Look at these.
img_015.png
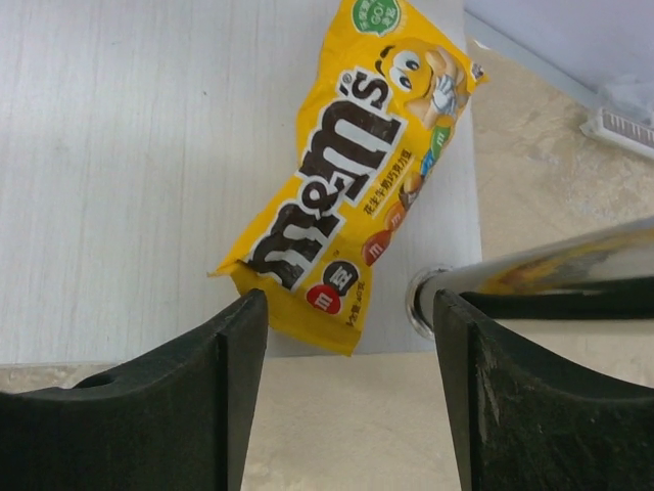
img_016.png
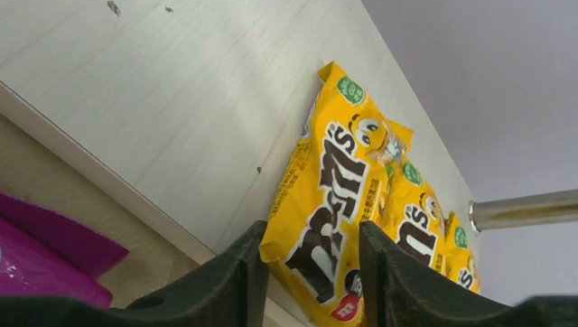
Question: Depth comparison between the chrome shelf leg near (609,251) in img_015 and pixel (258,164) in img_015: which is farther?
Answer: pixel (258,164) in img_015

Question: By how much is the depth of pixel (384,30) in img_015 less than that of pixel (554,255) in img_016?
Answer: 23.8 centimeters

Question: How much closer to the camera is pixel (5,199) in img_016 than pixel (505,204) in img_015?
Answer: 15.7 centimeters

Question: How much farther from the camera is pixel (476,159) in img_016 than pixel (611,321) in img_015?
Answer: 30.6 centimeters

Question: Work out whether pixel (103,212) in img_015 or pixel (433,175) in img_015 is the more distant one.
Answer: pixel (433,175) in img_015

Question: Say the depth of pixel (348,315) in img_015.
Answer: 15.1 centimeters

